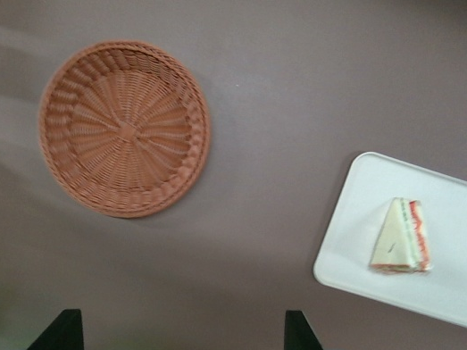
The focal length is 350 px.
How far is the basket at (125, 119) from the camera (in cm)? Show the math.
True size ≈ 29.1 cm
Edges: (125, 41), (125, 217)
Size in pixels = 217 - 41 = 176 px
Distance = focal length * true size / size in pixels = 350 * 29.1 / 176 = 57.9 cm
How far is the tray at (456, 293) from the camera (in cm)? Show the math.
True size ≈ 26.5 cm
Edges: (399, 306), (441, 174)
Size in pixels = sqrt((441 - 399)^2 + (306 - 174)^2) = 139 px
Distance = focal length * true size / size in pixels = 350 * 26.5 / 139 = 66.7 cm
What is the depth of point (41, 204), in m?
0.659
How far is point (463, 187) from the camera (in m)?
0.640
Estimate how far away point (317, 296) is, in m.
0.679
